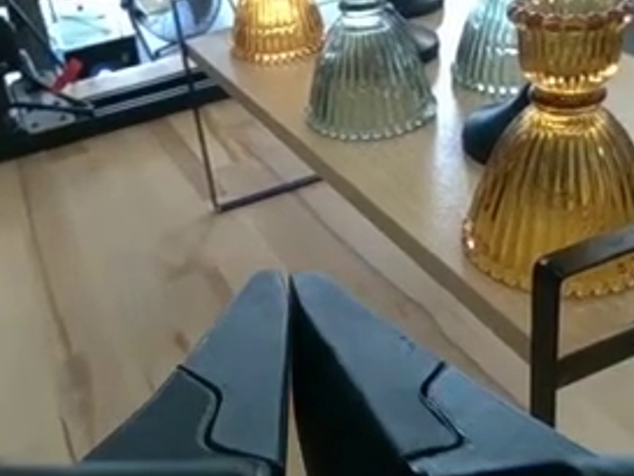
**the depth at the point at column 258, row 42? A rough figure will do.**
49 centimeters

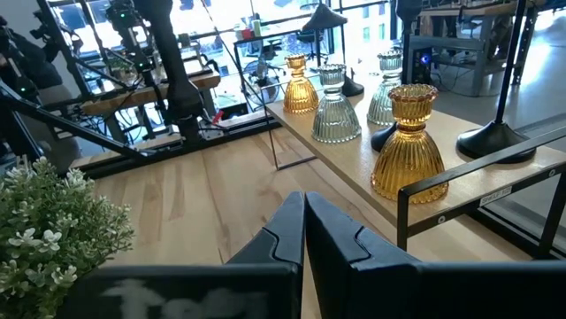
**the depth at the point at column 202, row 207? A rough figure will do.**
55 centimeters

